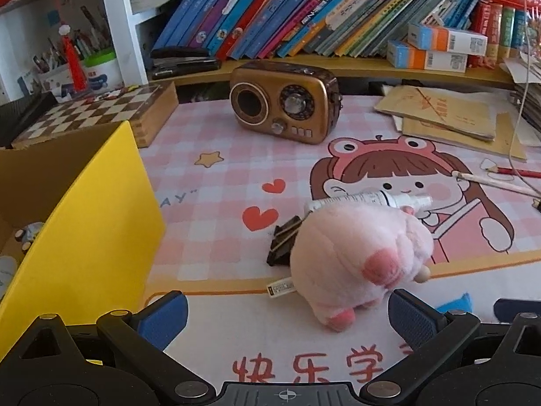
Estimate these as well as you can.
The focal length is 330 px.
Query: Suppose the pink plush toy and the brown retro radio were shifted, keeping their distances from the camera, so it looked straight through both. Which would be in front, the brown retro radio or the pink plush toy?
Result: the pink plush toy
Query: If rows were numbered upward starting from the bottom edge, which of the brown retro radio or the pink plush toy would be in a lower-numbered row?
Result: the pink plush toy
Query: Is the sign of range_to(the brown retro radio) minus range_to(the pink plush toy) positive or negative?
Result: positive
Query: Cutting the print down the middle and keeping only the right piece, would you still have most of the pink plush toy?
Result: yes
